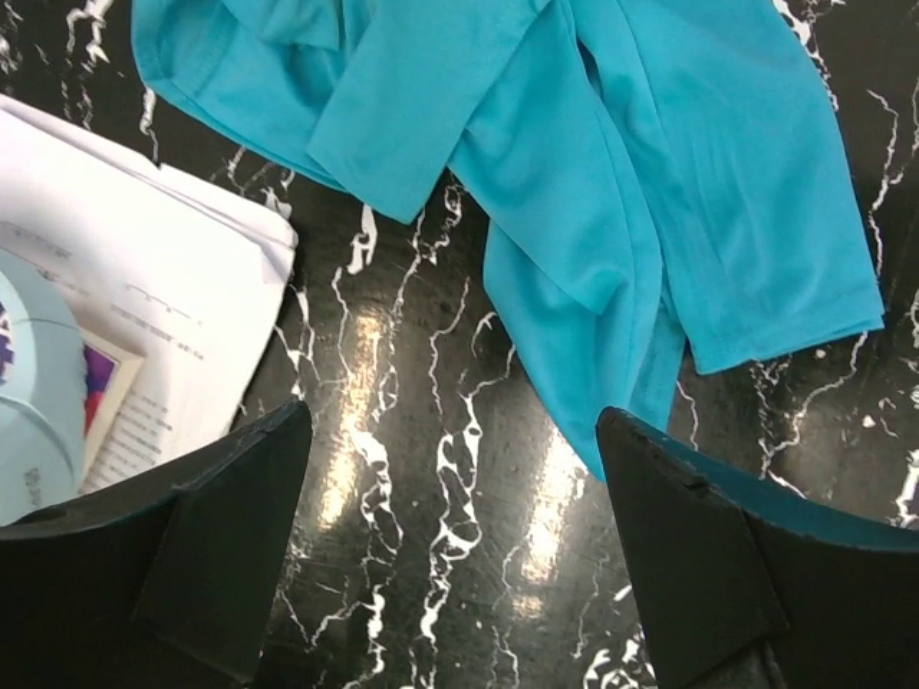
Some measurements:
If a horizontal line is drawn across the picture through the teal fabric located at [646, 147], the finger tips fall below it.
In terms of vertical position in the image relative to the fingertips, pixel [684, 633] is further down.
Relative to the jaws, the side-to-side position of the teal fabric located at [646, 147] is 0.100 meters to the right.
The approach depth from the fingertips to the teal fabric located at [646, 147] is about 0.194 meters.
